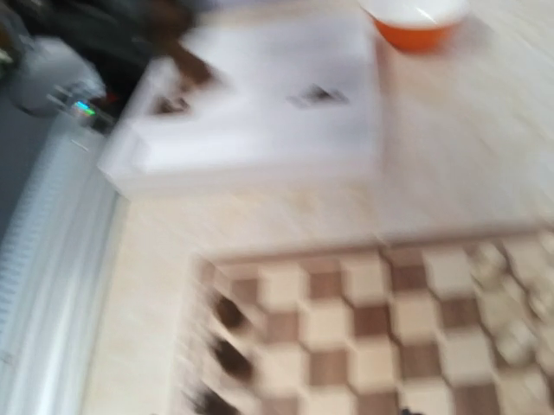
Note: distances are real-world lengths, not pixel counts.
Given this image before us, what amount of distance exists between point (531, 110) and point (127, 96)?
48.9 cm

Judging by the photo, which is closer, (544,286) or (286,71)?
(544,286)

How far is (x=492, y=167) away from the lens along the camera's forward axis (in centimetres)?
37.4

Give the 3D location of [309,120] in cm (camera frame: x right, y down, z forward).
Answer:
(3.9, -9.2, 46.2)

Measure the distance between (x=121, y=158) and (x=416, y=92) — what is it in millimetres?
322

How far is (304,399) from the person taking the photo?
0.846ft

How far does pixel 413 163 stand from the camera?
1.300 feet

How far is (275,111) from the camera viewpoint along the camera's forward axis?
48.2 centimetres

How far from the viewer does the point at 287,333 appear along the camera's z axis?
0.950 feet

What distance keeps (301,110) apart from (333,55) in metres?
0.113

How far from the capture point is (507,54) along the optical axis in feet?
1.568

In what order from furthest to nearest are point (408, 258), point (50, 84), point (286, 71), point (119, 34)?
point (50, 84)
point (286, 71)
point (408, 258)
point (119, 34)

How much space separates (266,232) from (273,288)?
76 mm

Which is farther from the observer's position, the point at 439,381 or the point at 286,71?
the point at 286,71

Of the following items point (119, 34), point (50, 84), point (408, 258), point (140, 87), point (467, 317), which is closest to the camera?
point (119, 34)

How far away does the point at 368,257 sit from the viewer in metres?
0.314

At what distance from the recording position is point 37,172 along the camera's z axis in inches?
20.05

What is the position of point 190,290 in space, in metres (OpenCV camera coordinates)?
(-0.068, 0.069, 0.357)

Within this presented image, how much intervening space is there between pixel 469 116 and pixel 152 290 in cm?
34.8

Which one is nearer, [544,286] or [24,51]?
[544,286]

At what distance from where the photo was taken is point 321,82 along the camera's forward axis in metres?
0.501

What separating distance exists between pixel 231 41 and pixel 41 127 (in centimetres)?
29.5

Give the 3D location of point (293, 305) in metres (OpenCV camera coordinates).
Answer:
(0.014, 0.068, 0.302)
